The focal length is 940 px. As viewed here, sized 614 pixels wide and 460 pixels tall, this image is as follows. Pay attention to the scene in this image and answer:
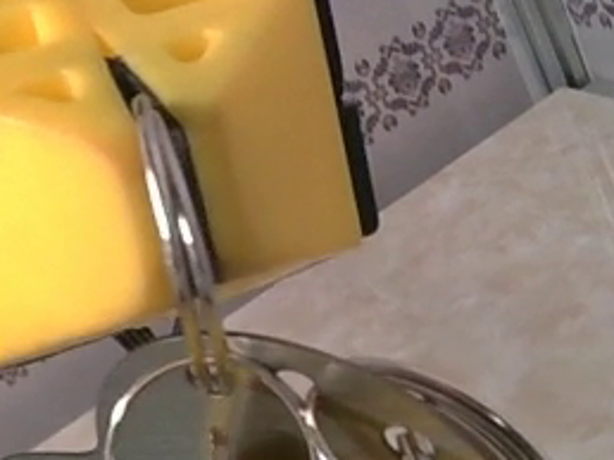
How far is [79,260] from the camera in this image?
7.8 centimetres

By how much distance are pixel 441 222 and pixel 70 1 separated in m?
0.655

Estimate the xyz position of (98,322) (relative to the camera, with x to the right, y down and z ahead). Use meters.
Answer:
(-0.018, 0.008, 0.080)

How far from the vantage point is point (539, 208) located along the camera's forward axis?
0.691 metres

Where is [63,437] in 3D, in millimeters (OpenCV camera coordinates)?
(-197, 167, 736)

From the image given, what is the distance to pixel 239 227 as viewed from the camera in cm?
8.1

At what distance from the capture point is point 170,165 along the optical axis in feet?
0.242

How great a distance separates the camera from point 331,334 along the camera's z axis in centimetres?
67.9

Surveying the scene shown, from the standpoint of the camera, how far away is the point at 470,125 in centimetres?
86.6

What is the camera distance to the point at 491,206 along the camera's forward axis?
72.5 cm

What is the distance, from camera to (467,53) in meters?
0.844

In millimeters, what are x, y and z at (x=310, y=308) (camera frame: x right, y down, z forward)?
(1, 60, 723)

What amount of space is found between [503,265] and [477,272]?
1.8cm

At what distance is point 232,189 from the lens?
0.080 metres
